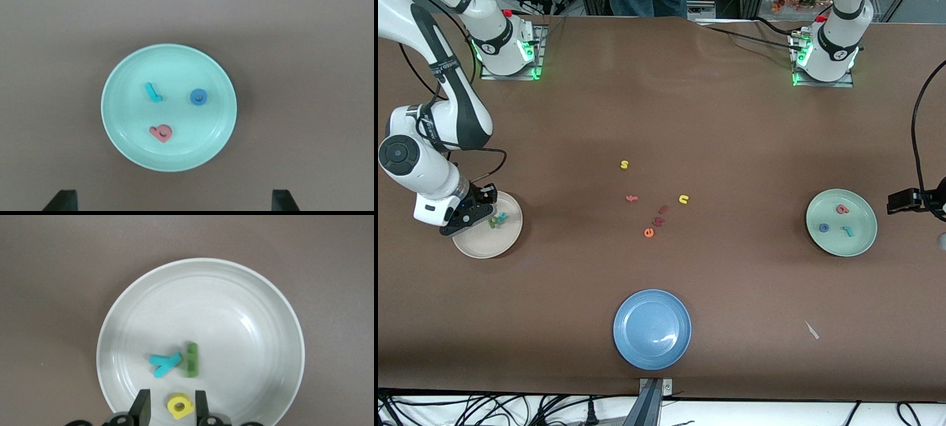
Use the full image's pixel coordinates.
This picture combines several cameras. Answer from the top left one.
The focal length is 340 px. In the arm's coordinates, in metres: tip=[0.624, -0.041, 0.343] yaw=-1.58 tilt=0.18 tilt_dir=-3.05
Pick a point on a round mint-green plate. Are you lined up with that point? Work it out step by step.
Round mint-green plate: at (129, 127)
Spot straight below the gripper: (184, 51)
Error right in the image ≈ -0.088 m
Error up in the image ≈ -0.117 m
Image right, in the arm's axes = (cos(yaw), sin(yaw)) = (cos(-1.58), sin(-1.58)) = (-0.009, -1.000)
Image up, in the arm's axes = (-sin(yaw), cos(yaw)) = (1.000, -0.009)
Move = error right × image right + error up × image up = -0.088 × (-0.009, -1.000) + (-0.117) × (1.000, -0.009) = (-0.116, 0.089) m
Goal = tip + move = (0.624, -0.041) + (-0.116, 0.089) = (0.508, 0.048) m
Length of the move = √((-0.116)² + 0.089²) = 0.146 m
Lined up (within 0.02 m)? 0.146 ≥ 0.02, so no
